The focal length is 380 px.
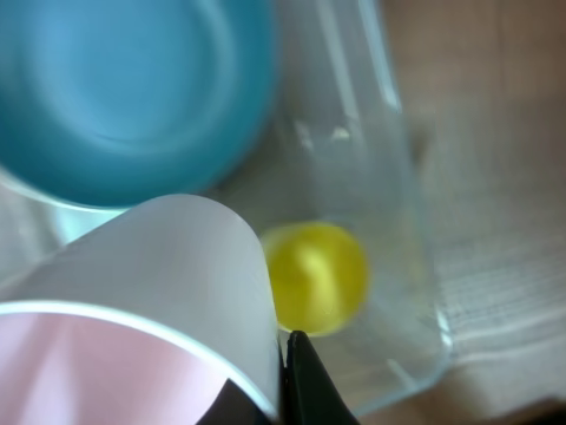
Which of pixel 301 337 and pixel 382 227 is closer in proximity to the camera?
pixel 301 337

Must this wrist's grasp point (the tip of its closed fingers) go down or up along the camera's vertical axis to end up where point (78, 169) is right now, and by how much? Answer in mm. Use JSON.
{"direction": "up", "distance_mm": 65}

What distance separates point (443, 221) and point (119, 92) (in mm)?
307

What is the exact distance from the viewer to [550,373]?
0.41 metres

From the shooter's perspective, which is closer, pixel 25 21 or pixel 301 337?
pixel 301 337

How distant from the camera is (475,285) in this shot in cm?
38.1

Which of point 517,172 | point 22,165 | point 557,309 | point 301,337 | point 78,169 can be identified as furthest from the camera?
point 557,309

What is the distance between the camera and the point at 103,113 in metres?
0.29

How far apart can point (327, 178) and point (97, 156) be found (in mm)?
187

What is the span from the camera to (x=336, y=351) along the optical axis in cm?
35.8

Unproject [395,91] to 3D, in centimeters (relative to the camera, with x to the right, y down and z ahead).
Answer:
(10.2, -11.0, 34.6)

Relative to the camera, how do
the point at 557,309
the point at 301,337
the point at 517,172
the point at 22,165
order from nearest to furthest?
1. the point at 301,337
2. the point at 22,165
3. the point at 517,172
4. the point at 557,309

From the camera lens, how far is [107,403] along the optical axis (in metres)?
0.11

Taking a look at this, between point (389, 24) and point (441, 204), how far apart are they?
0.17m

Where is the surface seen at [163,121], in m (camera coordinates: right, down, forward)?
(-0.094, -0.072, 0.301)

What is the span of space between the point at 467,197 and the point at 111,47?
337mm

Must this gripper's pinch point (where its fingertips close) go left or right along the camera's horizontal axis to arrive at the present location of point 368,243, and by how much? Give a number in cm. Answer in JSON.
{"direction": "right", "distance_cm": 8.0}

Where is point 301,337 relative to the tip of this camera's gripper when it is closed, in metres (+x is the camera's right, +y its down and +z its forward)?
(0.005, -0.006, -0.008)

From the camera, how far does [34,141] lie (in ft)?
0.85

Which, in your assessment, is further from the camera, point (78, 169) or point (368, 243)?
point (368, 243)

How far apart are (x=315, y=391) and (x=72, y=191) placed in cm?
24.5

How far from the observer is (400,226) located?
0.36 m

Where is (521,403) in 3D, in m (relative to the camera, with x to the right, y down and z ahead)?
(0.257, 0.205, 0.406)

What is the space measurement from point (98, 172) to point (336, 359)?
0.26m

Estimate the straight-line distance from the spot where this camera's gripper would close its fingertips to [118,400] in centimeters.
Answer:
5.7

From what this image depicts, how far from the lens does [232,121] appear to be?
0.28 meters

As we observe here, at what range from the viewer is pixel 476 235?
0.38m
